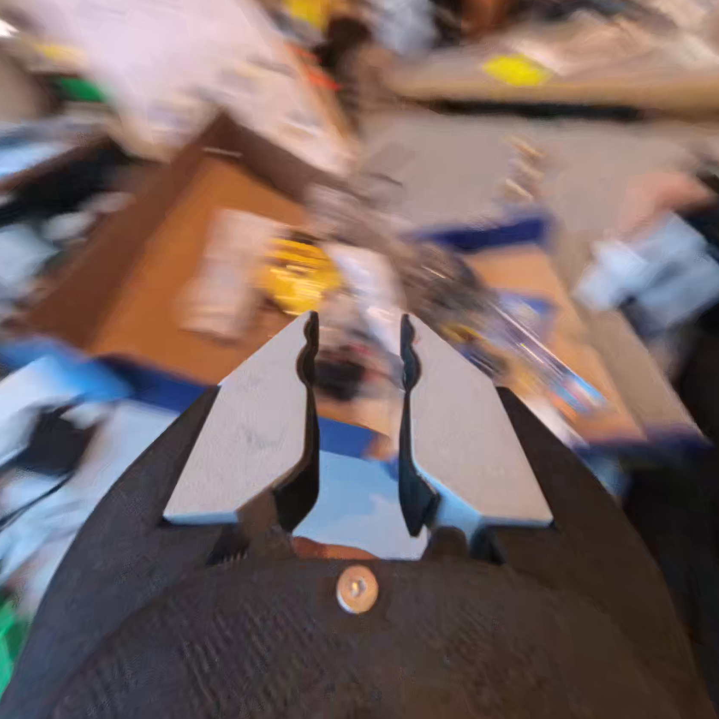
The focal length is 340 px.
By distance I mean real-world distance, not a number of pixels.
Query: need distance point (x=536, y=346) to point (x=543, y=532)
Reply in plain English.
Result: approx 316 millimetres
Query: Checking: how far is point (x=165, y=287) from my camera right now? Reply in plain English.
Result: 312 millimetres.
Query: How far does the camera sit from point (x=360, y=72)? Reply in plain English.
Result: I'd say 3396 millimetres.
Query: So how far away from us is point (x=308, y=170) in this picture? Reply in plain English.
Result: Roughly 427 millimetres.
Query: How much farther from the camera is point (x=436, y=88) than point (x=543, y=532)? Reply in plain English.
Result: 736 millimetres farther.
